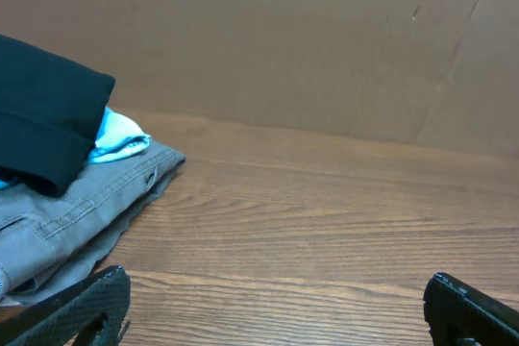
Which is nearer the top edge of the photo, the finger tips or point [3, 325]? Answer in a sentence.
The finger tips are nearer the top of the photo than point [3, 325].
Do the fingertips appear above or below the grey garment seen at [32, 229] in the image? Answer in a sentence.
The fingertips appear below the grey garment seen at [32, 229] in the image.
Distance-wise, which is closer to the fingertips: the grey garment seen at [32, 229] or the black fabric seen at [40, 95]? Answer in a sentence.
Of the grey garment seen at [32, 229] and the black fabric, the one with less distance to the fingertips is the grey garment.
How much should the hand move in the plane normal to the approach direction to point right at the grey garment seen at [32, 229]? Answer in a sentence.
The in-plane displacement from the gripper axis to the grey garment seen at [32, 229] amounts to 17.1 cm left and 5.6 cm down.
